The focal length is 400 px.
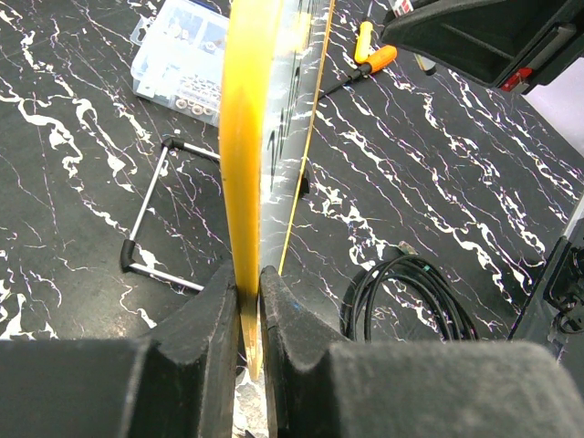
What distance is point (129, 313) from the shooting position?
339 mm

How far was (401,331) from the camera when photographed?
0.449m

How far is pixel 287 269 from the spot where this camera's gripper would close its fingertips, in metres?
0.275

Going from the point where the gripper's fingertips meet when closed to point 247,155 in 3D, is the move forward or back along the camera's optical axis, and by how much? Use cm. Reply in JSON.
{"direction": "back", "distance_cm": 8.7}

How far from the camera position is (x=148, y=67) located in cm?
41.3

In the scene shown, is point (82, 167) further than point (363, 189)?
No

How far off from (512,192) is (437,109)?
172 mm

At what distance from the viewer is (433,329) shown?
1.537 feet

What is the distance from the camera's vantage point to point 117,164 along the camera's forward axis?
15.33 inches

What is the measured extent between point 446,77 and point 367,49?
0.167 meters

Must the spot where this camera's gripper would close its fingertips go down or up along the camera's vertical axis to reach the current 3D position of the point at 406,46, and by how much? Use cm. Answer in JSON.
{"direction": "up", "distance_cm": 13.4}

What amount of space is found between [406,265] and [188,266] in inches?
10.07

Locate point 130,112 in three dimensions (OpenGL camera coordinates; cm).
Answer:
(-17.7, 11.7, -41.9)

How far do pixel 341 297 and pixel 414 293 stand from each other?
9.9cm

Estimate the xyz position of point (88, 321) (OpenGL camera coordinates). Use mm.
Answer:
(-175, -88, -322)

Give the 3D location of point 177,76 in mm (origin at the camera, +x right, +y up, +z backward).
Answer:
(-126, 157, -423)

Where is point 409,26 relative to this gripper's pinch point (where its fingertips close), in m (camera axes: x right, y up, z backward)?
(0.091, 0.142, -0.110)

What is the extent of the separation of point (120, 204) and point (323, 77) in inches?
13.50

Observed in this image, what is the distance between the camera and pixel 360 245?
0.473 m

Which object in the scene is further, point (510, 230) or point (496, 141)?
point (496, 141)

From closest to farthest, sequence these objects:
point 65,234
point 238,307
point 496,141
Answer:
1. point 238,307
2. point 65,234
3. point 496,141

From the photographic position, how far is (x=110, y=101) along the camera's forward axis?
0.415 metres

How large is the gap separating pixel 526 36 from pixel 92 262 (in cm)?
36.3

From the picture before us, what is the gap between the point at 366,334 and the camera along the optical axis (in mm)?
412

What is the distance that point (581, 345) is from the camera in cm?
55.5

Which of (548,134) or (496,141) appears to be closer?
(496,141)

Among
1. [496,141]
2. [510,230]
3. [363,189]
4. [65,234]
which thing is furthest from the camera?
[496,141]
